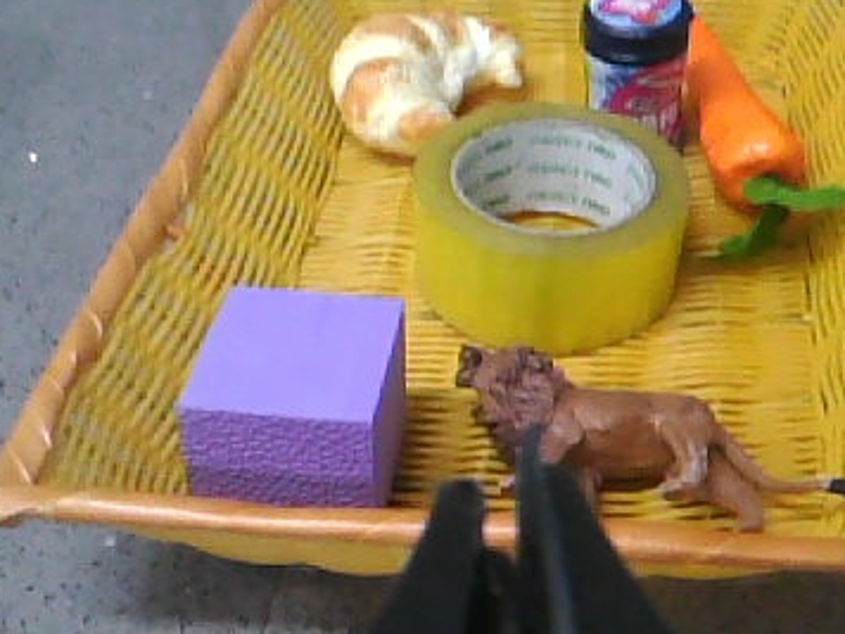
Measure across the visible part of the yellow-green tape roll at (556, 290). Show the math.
Physical size ≈ 10.3 cm
Opposite edges: (416, 227), (684, 227)
Apparent size = 684 - 416 = 268 px
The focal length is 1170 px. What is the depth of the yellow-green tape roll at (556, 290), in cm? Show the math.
Distance = focal length · physical size / apparent size = 1170 · 10.3 / 268 = 45.0 cm
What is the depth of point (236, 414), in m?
0.347
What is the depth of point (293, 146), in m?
0.538
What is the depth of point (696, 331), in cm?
46.2
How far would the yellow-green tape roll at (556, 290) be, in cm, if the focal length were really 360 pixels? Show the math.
Distance = focal length · physical size / apparent size = 360 · 10.3 / 268 = 13.8 cm
